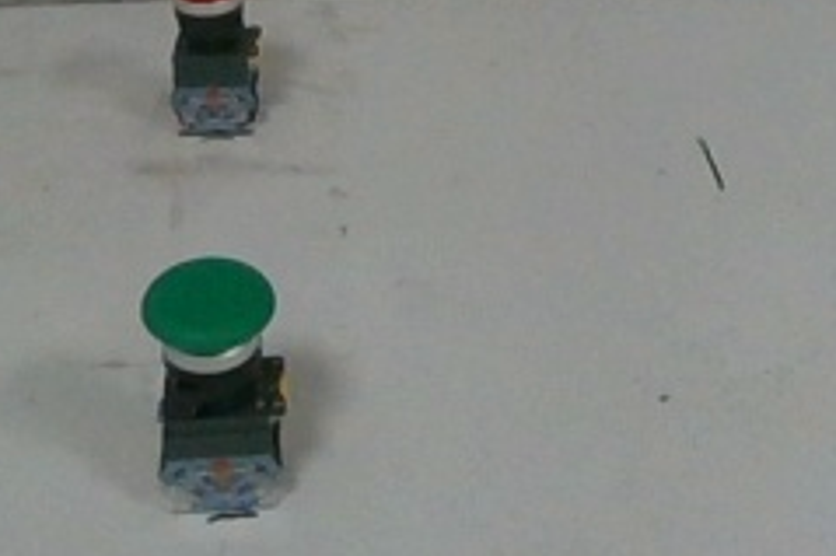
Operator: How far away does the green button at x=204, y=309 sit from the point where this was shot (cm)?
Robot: Estimated at 40.4 centimetres.
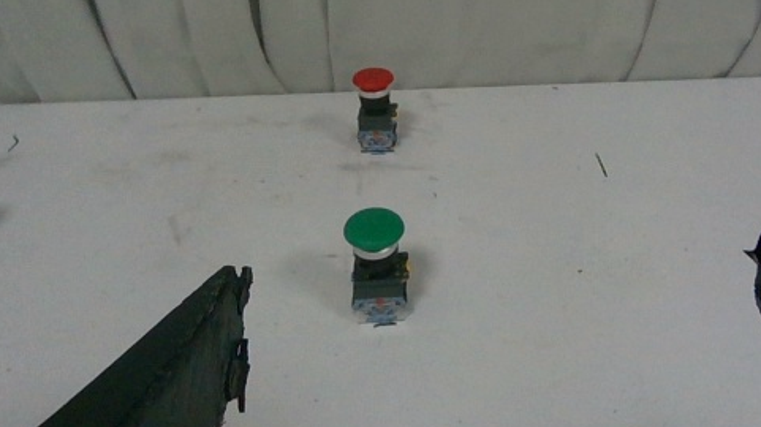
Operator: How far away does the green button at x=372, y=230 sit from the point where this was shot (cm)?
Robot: Estimated at 40.4 centimetres.
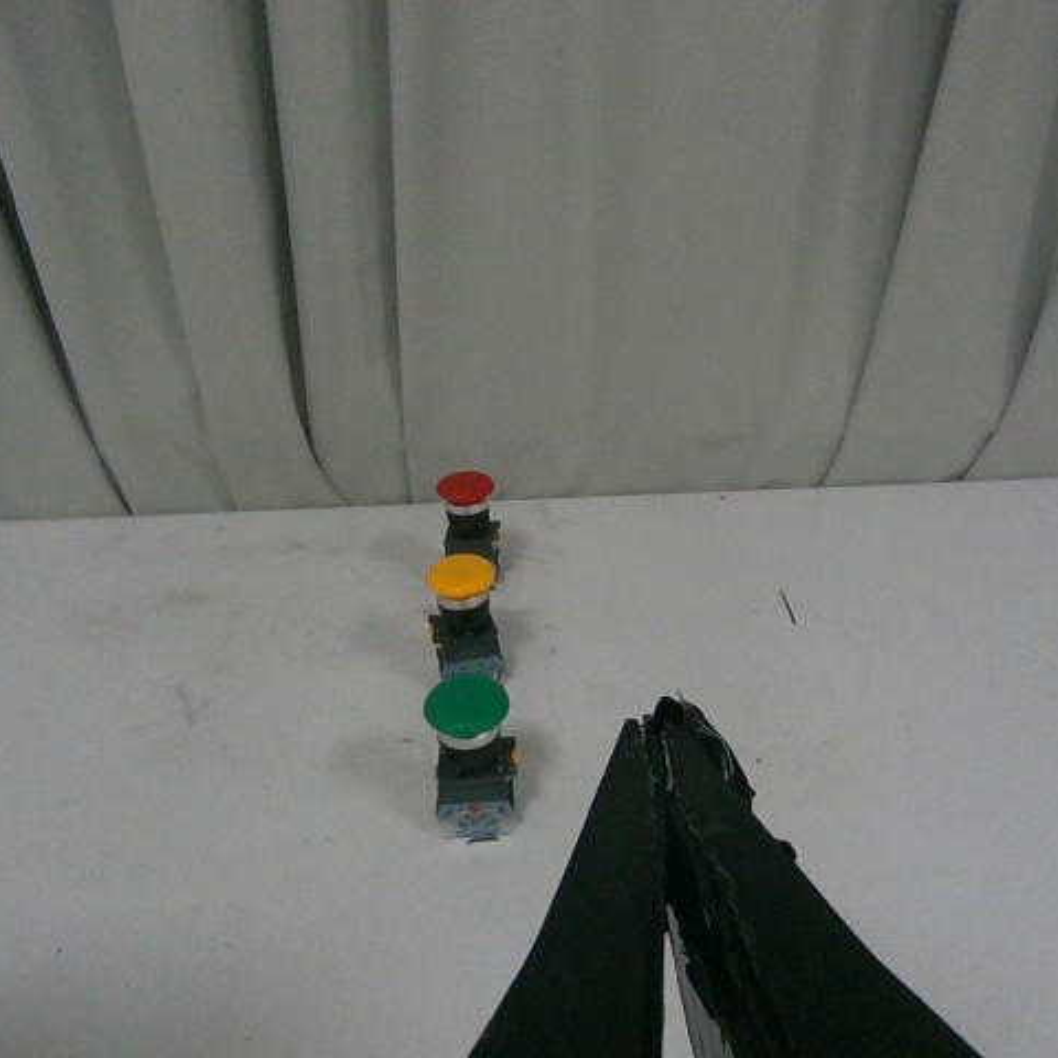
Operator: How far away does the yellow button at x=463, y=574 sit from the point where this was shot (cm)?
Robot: Estimated at 48.5 centimetres.
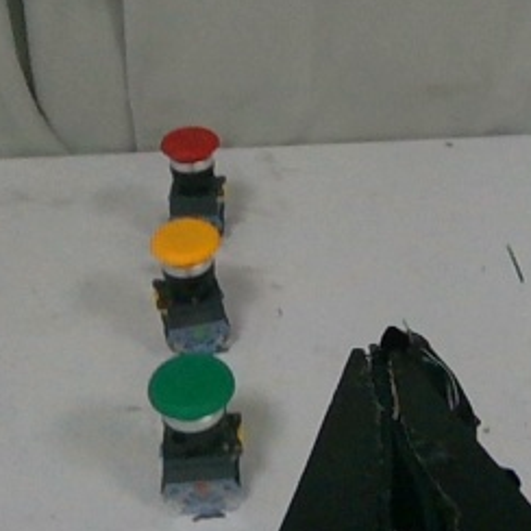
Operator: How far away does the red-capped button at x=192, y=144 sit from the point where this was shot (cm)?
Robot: Estimated at 56.3 centimetres.
